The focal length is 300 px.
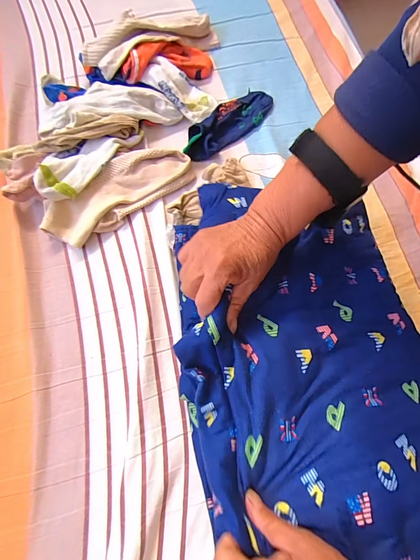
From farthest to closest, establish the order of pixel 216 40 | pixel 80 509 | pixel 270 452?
pixel 216 40
pixel 80 509
pixel 270 452

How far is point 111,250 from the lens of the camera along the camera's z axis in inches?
16.54

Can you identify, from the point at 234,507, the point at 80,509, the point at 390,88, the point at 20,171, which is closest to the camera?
the point at 390,88

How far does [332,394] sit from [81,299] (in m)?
0.317

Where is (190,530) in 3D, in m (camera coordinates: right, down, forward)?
(-0.020, 0.258, 0.308)

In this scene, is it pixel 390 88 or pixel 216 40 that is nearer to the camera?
pixel 390 88

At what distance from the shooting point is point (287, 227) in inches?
10.70

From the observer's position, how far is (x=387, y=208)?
44.3cm

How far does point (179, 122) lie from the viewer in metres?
0.486

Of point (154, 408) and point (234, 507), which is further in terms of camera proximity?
point (154, 408)

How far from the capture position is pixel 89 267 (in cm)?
41.1

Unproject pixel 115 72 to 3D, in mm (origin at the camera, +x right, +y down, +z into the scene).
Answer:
(-150, -329, 476)

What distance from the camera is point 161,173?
17.13 inches

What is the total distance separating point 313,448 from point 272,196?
22.4 cm

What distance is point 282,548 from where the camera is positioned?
21.4cm

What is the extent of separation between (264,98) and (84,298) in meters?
0.431

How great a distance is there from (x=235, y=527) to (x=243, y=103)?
0.549 metres

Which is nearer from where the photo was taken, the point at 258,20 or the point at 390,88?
the point at 390,88

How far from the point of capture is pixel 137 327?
1.239 feet

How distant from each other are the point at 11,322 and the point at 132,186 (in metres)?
0.243

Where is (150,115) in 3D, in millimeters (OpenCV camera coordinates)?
(-92, -256, 466)

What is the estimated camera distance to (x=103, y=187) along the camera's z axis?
1.421ft

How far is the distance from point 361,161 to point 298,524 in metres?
0.292
